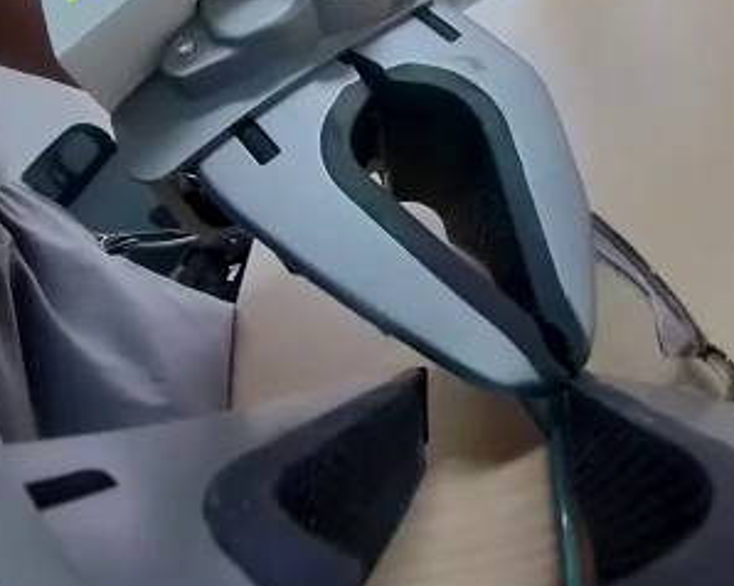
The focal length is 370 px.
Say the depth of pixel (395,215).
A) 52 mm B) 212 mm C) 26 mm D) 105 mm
D)
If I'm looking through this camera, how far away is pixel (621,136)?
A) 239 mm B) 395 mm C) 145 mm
C)
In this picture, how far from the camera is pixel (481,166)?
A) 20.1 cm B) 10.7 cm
B)
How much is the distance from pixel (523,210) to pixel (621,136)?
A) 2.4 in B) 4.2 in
B)
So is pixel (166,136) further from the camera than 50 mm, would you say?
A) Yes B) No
A)
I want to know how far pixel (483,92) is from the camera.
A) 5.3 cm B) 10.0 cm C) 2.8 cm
B)
